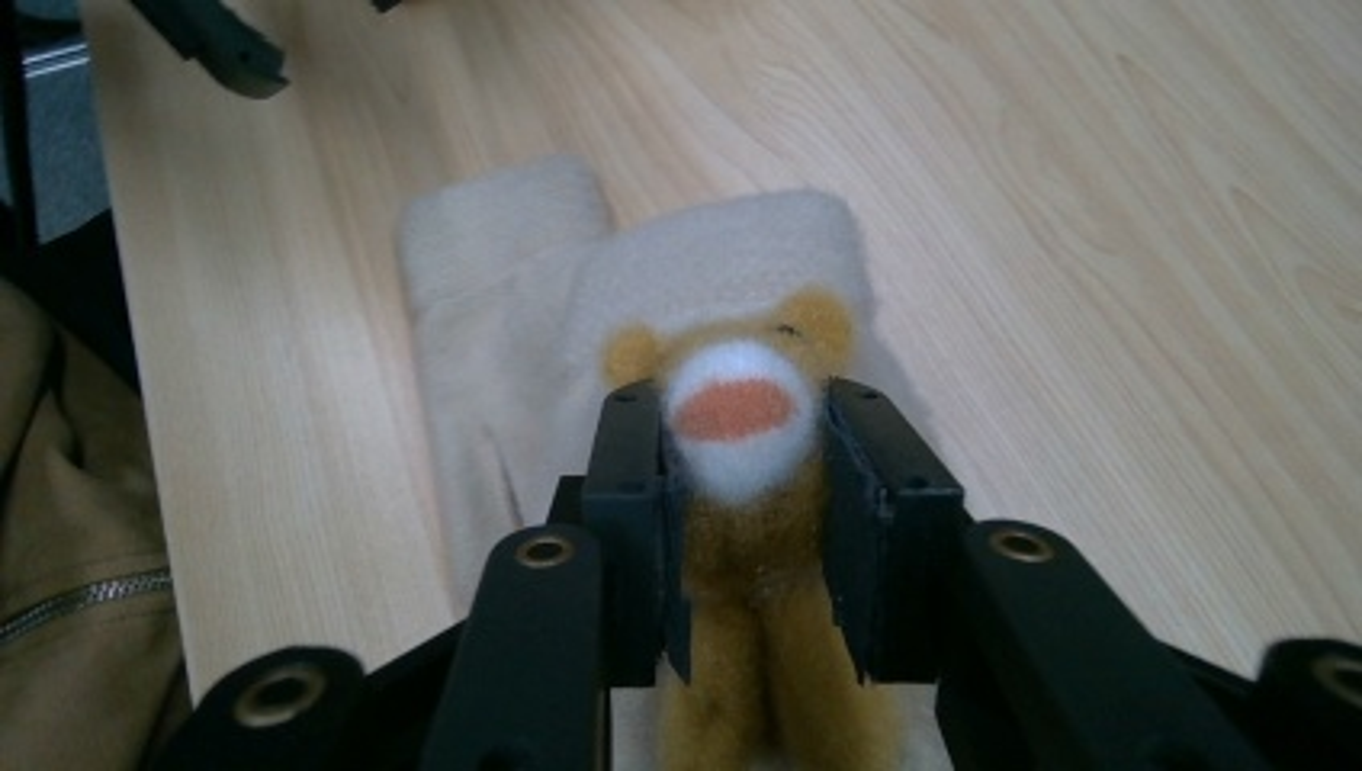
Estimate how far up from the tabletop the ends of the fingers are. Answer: 12.3 cm
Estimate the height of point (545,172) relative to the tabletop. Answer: 1.6 cm
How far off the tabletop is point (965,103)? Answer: 0.0 cm
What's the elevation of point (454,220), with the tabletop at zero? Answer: 1.5 cm
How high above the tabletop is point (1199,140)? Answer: 0.0 cm
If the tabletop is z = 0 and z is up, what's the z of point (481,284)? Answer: 1.6 cm
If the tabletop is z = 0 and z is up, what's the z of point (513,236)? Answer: 1.8 cm
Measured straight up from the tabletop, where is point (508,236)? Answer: 1.7 cm
